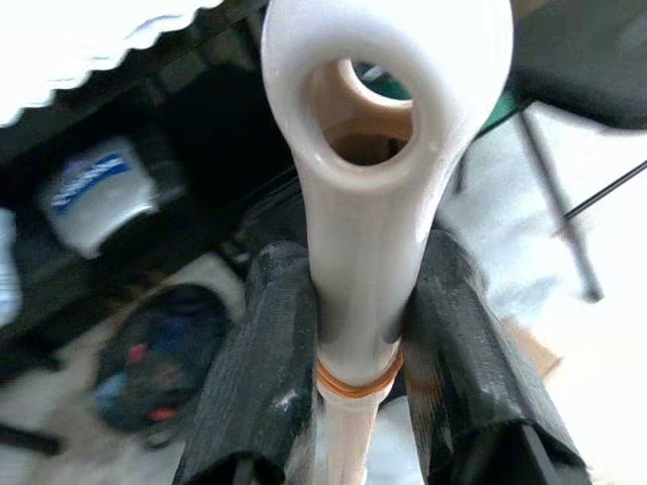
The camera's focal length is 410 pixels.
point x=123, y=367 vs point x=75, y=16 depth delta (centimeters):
19.8
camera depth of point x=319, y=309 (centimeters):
8.5
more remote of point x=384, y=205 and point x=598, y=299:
point x=598, y=299
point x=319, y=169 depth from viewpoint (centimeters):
6.2
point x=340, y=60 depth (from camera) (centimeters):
6.0
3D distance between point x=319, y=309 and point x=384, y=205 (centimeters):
3.2
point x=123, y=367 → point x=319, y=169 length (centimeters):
84.3
